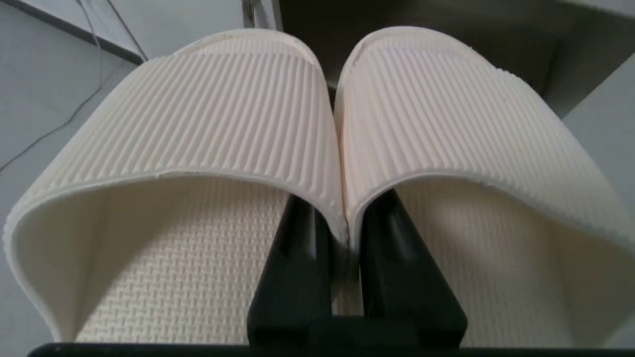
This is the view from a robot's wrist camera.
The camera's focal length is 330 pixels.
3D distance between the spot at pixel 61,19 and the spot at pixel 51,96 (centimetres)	35.5
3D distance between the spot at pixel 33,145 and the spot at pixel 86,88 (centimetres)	29.4
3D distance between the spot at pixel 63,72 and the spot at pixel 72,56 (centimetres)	9.0
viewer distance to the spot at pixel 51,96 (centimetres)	133.3
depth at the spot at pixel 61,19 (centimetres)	140.0
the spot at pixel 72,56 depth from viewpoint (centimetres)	140.9
